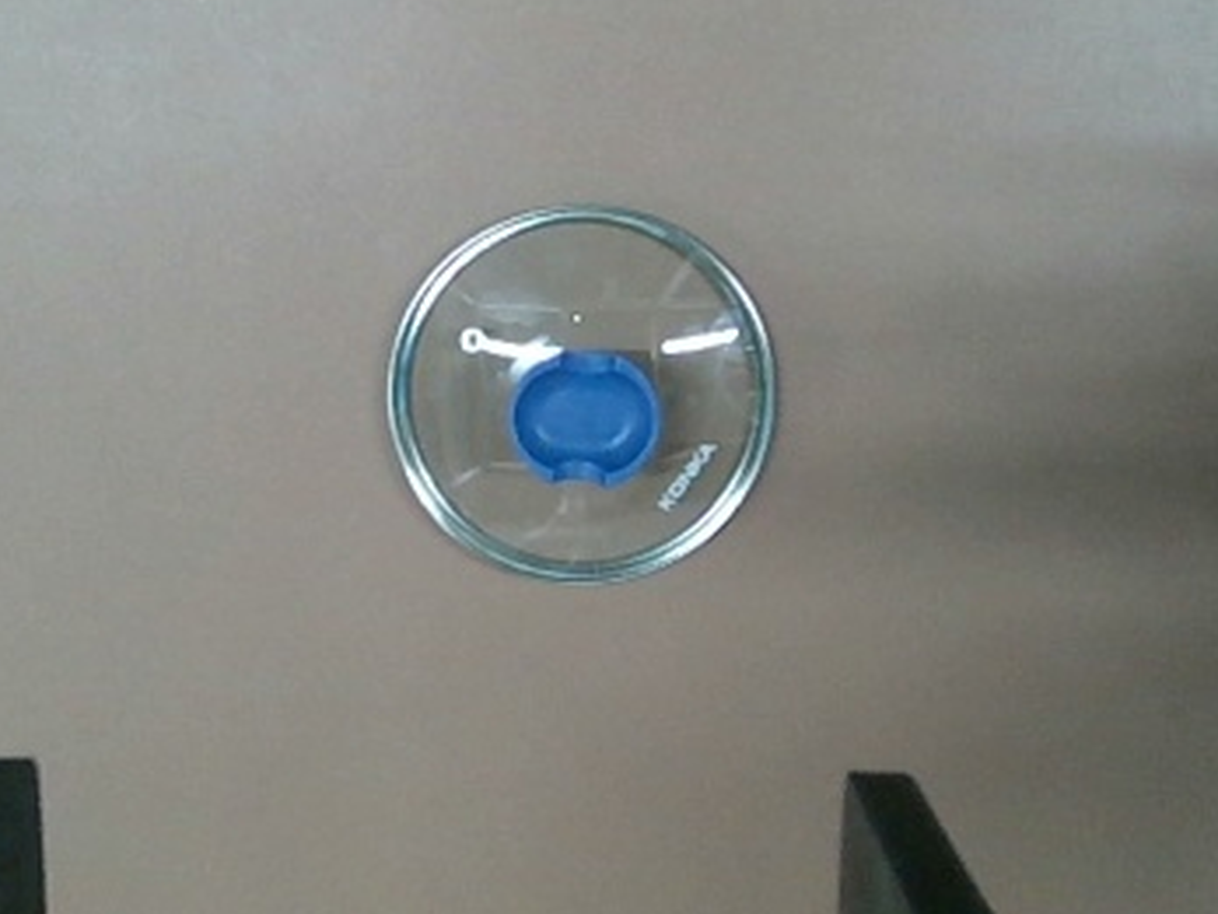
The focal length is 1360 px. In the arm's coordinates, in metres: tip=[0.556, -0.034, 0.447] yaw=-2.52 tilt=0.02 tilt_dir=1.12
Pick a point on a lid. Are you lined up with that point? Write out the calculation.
Lid: pixel (586, 397)
Going straight down, the gripper lands at: (524, 396)
Gap right in the picture: about 0.025 m
Gap up in the picture: about 0.001 m
Picture right, in the arm's axes = (cos(yaw), sin(yaw)) = (cos(-2.52), sin(-2.52)) = (-0.813, -0.582)
Picture up, in the arm's axes = (-sin(yaw), cos(yaw)) = (0.582, -0.813)
Move = gap right * picture right + gap up * picture up = 0.025 * (-0.813, -0.582) + 0.001 * (0.582, -0.813) = (-0.020, -0.015) m
Target = tip + move = (0.556, -0.034) + (-0.020, -0.015) = (0.536, -0.049) m
Length of the move = sqrt((-0.020)^2 + (-0.015)^2) = 0.025 m
Lined up (within 0.02 m)? 0.025 >= 0.02, so no
